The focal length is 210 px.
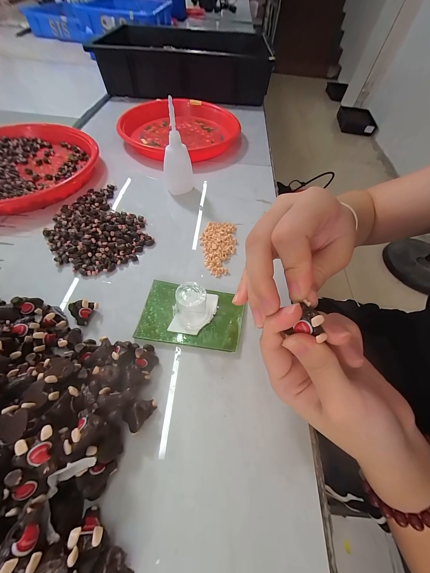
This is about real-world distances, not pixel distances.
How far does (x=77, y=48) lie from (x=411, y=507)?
4.164ft

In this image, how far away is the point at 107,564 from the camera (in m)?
0.118

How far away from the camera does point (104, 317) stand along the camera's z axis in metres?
0.219

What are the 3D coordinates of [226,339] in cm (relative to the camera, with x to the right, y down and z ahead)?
(1.2, 5.2, 20.6)

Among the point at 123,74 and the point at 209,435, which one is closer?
the point at 209,435

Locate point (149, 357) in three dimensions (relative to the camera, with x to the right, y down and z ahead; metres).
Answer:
(-0.058, 0.063, 0.187)

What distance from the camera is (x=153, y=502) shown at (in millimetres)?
145

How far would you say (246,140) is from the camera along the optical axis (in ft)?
1.466

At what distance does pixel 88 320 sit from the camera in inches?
8.31

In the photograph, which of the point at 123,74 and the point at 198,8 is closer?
the point at 123,74

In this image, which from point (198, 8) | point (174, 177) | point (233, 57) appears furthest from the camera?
point (198, 8)

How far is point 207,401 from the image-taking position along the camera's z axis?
7.12 inches

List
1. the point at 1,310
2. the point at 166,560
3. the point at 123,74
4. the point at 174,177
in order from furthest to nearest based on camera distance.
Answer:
the point at 123,74 > the point at 174,177 > the point at 1,310 > the point at 166,560

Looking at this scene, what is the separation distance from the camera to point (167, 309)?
0.220 metres

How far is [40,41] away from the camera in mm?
750

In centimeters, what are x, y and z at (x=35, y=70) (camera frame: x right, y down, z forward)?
(-67.9, -81.8, 79.6)

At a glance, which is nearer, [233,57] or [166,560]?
[166,560]

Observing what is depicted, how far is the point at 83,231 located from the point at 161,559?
307mm

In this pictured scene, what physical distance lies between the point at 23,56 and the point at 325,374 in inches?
52.16

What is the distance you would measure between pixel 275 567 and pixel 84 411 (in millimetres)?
163

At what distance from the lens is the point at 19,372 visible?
161 mm

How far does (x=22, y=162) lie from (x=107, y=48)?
1.115ft

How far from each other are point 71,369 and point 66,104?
4.206ft
